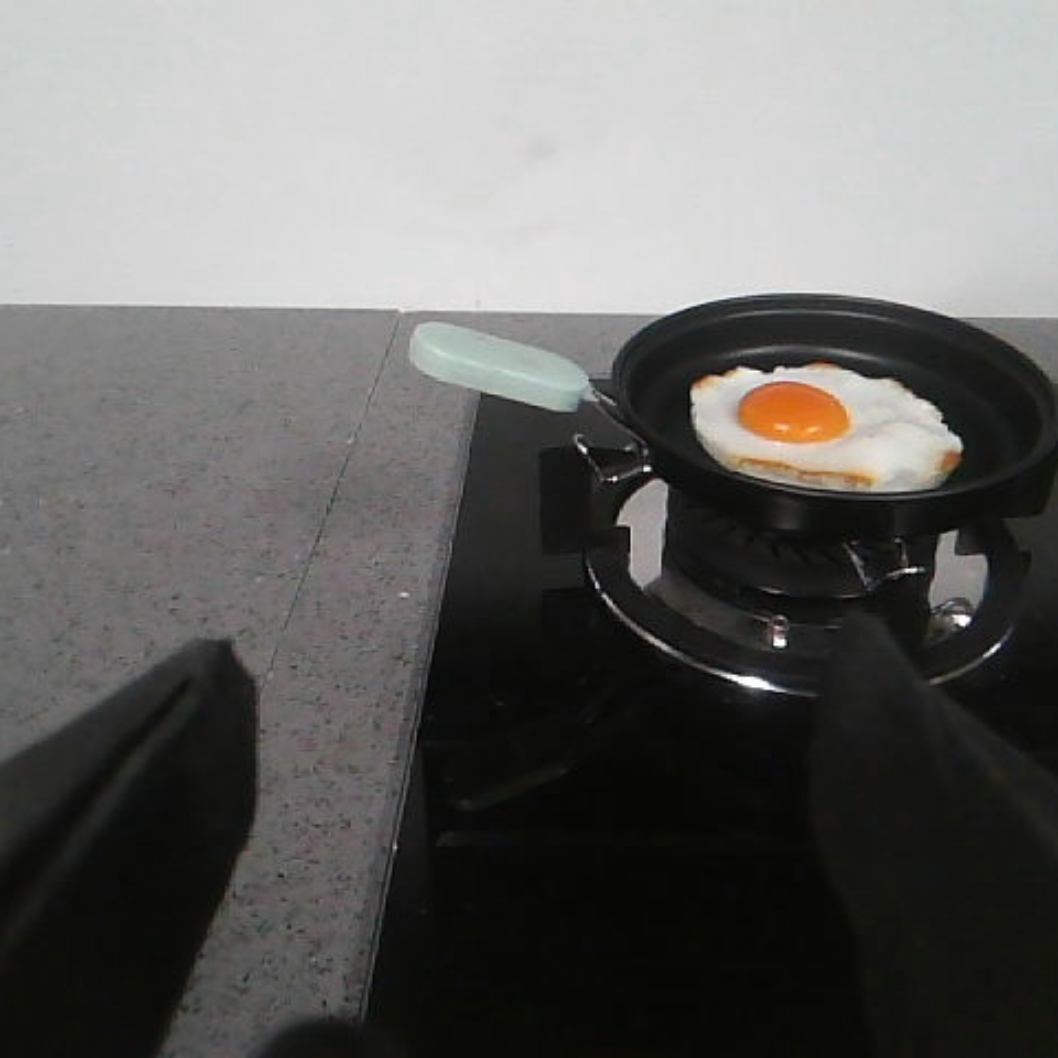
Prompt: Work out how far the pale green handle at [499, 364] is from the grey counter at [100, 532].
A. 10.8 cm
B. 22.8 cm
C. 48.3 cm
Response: B. 22.8 cm

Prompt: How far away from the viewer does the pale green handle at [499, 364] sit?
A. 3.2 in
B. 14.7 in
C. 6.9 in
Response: B. 14.7 in

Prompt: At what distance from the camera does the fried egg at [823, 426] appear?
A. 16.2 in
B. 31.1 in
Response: A. 16.2 in

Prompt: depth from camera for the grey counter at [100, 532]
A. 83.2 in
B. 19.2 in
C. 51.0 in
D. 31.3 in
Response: B. 19.2 in

